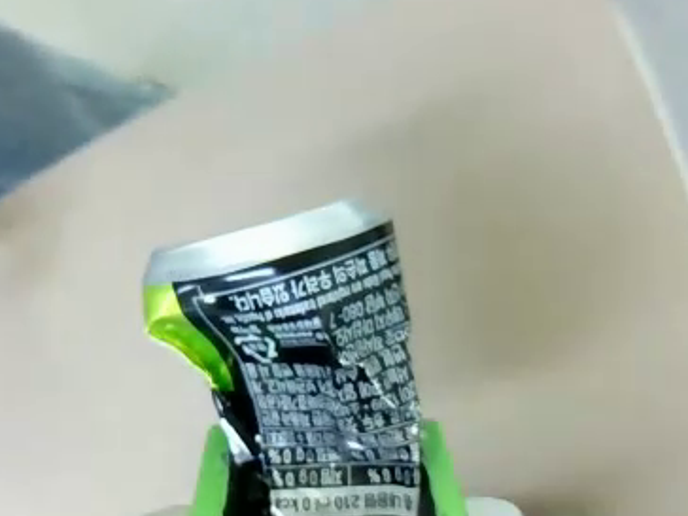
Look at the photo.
**For this photo, is the dark black-silver crushed can at (303, 329) or point (53, 4) closer to the camera? Reply in plain English.**
Of the dark black-silver crushed can at (303, 329) and point (53, 4), the shallower in depth is the dark black-silver crushed can at (303, 329).

**how far is the dark black-silver crushed can at (303, 329) from point (148, 157) in real life
Reply in plain English.**
The Euclidean distance from point (148, 157) to the dark black-silver crushed can at (303, 329) measures 223 mm.

**Can you tell how far point (86, 222) is from the camera? Reply in plain English.**
The distance from the camera to point (86, 222) comes out to 319 mm.

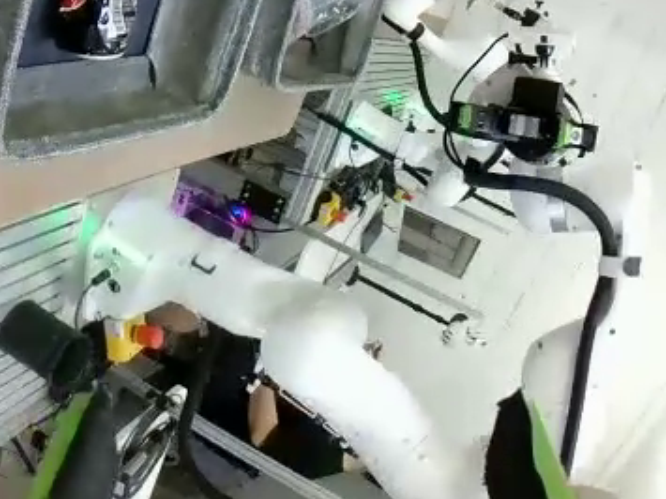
**For this photo, is point (393, 2) or point (409, 235) closer to the camera? Reply in plain English.**
Of point (393, 2) and point (409, 235), the shallower in depth is point (393, 2).

**how far is point (393, 2) from point (199, 49) in real life
Reply in plain English.**
The Euclidean distance from point (199, 49) to point (393, 2) measures 988 mm.

**Can you tell how far point (199, 49) is from the camera? Reply in plain English.**
The distance from the camera to point (199, 49) comes out to 579 mm.

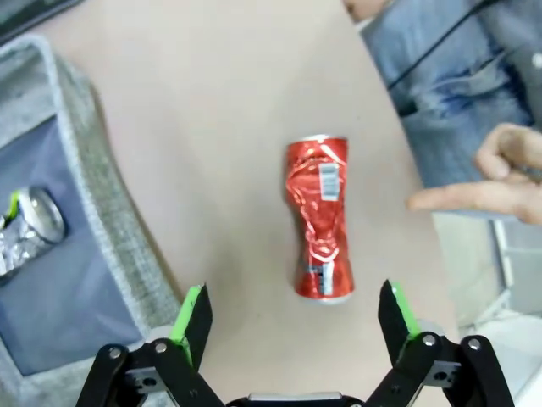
**For this photo, is the can at (322, 219) or point (493, 310) closer to the camera? Reply in plain English.**
Of the can at (322, 219) and point (493, 310), the shallower in depth is the can at (322, 219).

**how far is point (295, 248) from the can at (322, 219) in real life
Reply in plain English.**
The Euclidean distance from the can at (322, 219) to point (295, 248) measures 53 mm.

**Can you tell how far point (337, 382) is from the camera? Reply in plain English.**
The distance from the camera to point (337, 382) comes out to 273 mm.

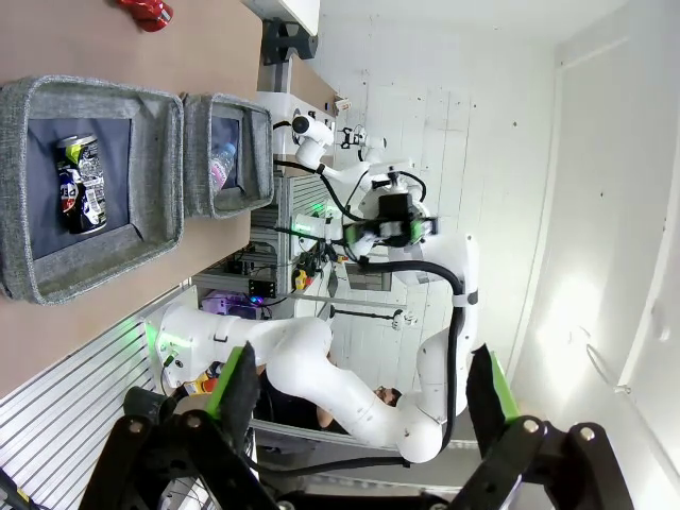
**For this photo, is point (359, 56) or the dark can at (80, 184) closer to the camera? Reply in plain English.**
Of point (359, 56) and the dark can at (80, 184), the shallower in depth is the dark can at (80, 184).

**how far is point (598, 223) from the dark can at (80, 184) in real life
Reply in plain English.**
The Euclidean distance from the dark can at (80, 184) to point (598, 223) measures 2771 mm.

**Can you tell how far point (324, 73) is from the camera? Reply in plain English.**
The distance from the camera to point (324, 73) comes out to 3203 mm.

